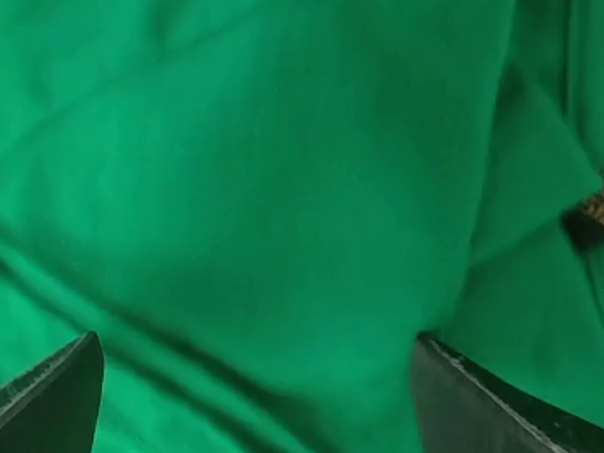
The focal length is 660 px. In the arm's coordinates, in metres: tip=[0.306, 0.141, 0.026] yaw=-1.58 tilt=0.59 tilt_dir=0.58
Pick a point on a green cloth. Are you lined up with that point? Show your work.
Green cloth: pixel (258, 124)
Spot straight below the gripper: (262, 346)
Offset right in the picture ≈ -0.001 m
Offset up in the picture ≈ 0.052 m
Picture right, in the arm's axes = (cos(yaw), sin(yaw)) = (cos(-1.58), sin(-1.58)) = (-0.009, -1.000)
Picture up, in the arm's axes = (-sin(yaw), cos(yaw)) = (1.000, -0.009)
Move = offset right · picture right + offset up · picture up = -0.001 · (-0.009, -1.000) + 0.052 · (1.000, -0.009) = (0.052, 0.001) m
New position = tip + move = (0.306, 0.141) + (0.052, 0.001) = (0.358, 0.142) m
Distance to move = √(0.052² + 0.001²) = 0.052 m
Lined up (within 0.02 m)? 0.052 ≥ 0.02, so no
